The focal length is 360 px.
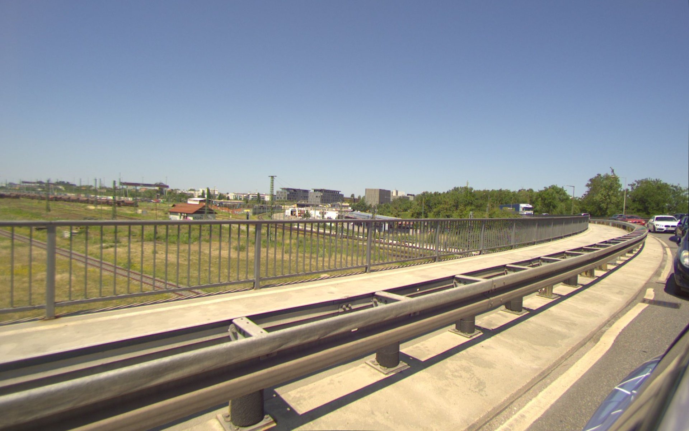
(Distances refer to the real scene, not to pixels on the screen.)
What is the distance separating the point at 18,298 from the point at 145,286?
9.76 metres

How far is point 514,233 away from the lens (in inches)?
457

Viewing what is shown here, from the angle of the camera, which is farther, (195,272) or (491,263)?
(195,272)

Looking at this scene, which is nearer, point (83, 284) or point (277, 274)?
point (83, 284)

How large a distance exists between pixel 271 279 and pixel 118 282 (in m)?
16.1

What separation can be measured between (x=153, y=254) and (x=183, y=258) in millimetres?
5337

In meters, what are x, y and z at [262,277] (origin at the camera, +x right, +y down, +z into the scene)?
(-9.42, 7.70, 43.40)

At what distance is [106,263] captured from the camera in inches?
1986

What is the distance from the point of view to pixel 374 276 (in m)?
46.7

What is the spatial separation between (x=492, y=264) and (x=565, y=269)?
2955mm

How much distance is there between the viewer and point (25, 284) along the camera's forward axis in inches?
1398

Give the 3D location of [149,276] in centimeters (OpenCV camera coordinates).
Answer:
(-2298, 760, 4303)

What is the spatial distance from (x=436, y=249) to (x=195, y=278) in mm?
38442

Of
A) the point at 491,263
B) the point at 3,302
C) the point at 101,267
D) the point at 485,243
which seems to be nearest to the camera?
the point at 491,263

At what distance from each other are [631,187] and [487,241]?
89419 millimetres

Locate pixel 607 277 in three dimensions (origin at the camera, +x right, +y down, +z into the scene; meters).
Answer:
(5.60, 1.33, 7.45)

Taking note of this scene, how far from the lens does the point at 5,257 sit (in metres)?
49.5

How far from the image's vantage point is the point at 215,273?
1746 inches

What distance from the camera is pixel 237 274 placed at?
43.8 metres

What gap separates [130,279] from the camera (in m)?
39.3

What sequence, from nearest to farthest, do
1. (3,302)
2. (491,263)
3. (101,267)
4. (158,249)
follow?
1. (491,263)
2. (3,302)
3. (101,267)
4. (158,249)

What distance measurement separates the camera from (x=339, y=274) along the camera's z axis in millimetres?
46869

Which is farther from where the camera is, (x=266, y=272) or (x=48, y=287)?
(x=266, y=272)
